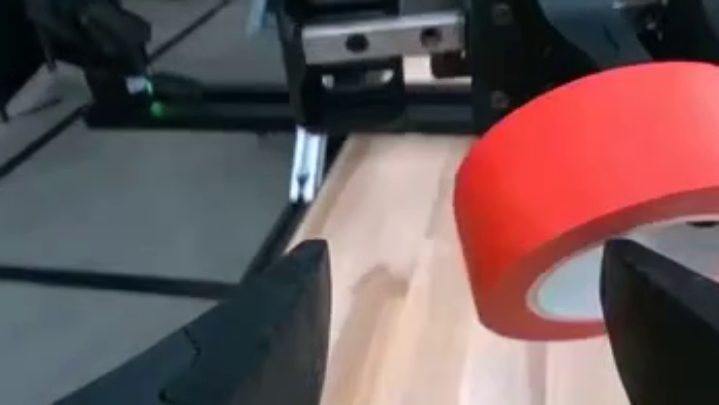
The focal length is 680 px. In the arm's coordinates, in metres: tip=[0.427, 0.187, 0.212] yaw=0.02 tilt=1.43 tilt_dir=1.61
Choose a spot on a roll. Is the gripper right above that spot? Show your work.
Roll: pixel (629, 187)
Where the gripper would land: (481, 279)
Offset right in the image: about 0.023 m
Offset up in the image: about -0.001 m
Image right, in the arm's axes = (cos(yaw), sin(yaw)) = (cos(0.02), sin(0.02)) = (1.000, 0.020)
Image up, in the arm's axes = (-sin(yaw), cos(yaw)) = (-0.020, 1.000)
Move = offset right * image right + offset up * image up = 0.023 * (1.000, 0.020) + (-0.001) * (-0.020, 1.000) = (0.023, -0.001) m
Target = tip + move = (0.427, 0.187) + (0.023, -0.001) = (0.450, 0.186) m
Length of the move = sqrt(0.023^2 + (-0.001)^2) = 0.023 m
Lined up (within 0.02 m)? 0.023 >= 0.02, so no
